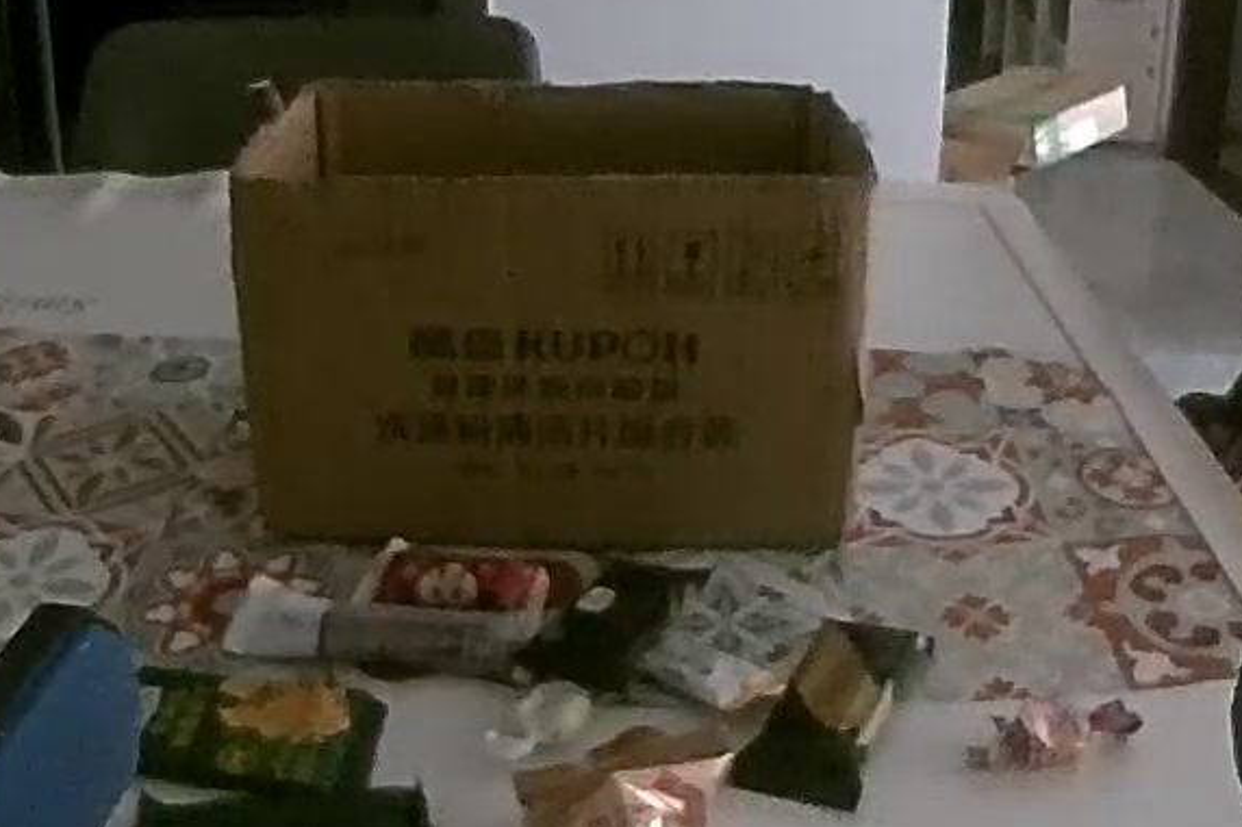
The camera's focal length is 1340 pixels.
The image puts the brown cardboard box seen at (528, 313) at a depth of 46.9 centimetres.
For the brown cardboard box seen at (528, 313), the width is 22.4 centimetres.
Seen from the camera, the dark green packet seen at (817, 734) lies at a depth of 38.6 centimetres.
